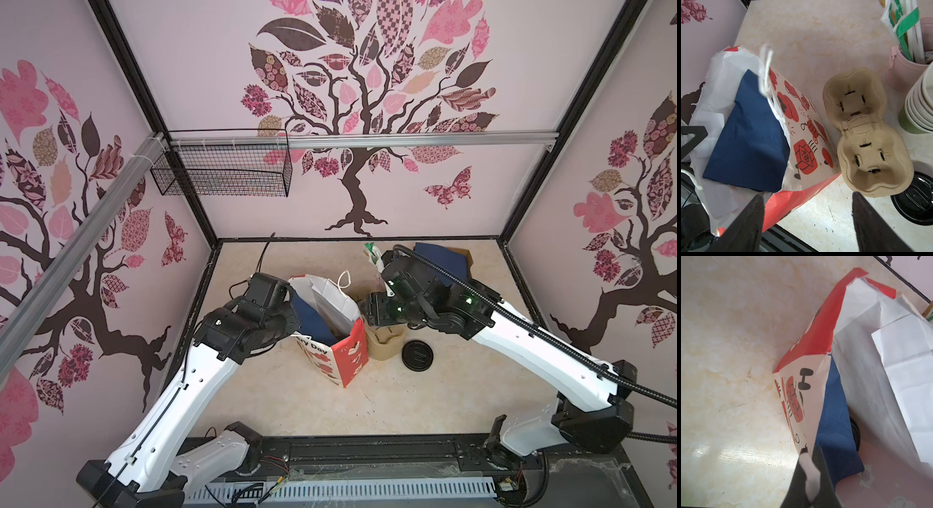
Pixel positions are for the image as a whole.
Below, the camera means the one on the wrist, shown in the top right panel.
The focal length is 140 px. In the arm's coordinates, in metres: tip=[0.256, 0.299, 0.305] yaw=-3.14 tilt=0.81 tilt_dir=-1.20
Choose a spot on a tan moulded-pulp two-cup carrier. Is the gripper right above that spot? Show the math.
Tan moulded-pulp two-cup carrier: at (866, 131)
Spot straight below the gripper: (848, 175)
Error right in the image: about 0.046 m
Error up in the image: about 0.077 m
Image right, in the arm's axes = (cos(yaw), sin(yaw)) = (cos(-3.14), sin(-3.14)) = (-1.000, -0.002)
Image up, in the arm's axes = (-sin(yaw), cos(yaw)) = (0.002, -1.000)
Move = error right * image right + error up * image up = 0.046 * (-1.000, -0.002) + 0.077 * (0.002, -1.000) = (-0.046, -0.077) m
Goal = tip + move = (0.256, 0.299) + (-0.046, -0.077) = (0.210, 0.222) m
Length of the move = sqrt((-0.046)^2 + (-0.077)^2) = 0.090 m
Lined up (within 0.02 m)? 0.090 >= 0.02, so no
